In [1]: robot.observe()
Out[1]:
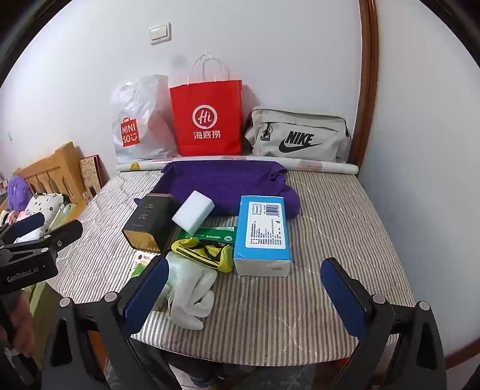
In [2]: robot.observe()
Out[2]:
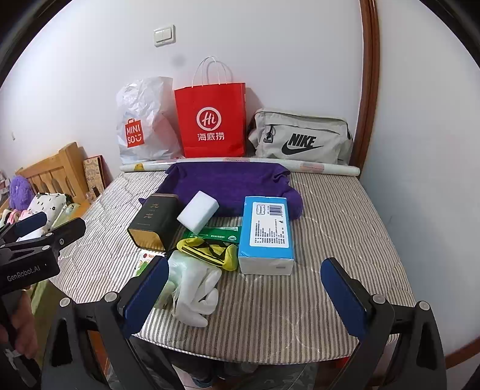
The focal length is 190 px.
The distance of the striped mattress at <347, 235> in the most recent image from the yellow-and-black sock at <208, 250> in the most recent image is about 308 millimeters.
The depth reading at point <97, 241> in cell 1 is 360 millimeters.
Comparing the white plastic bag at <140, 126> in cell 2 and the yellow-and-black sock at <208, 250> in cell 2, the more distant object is the white plastic bag.
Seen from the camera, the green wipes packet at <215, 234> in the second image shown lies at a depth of 384 millimeters.
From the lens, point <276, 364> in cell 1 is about 179 millimeters away.
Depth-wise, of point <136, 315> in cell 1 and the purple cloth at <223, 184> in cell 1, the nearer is point <136, 315> in cell 1.
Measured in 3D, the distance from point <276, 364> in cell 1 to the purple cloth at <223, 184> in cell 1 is 450 millimeters.
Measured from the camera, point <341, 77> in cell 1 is 548 millimeters away.
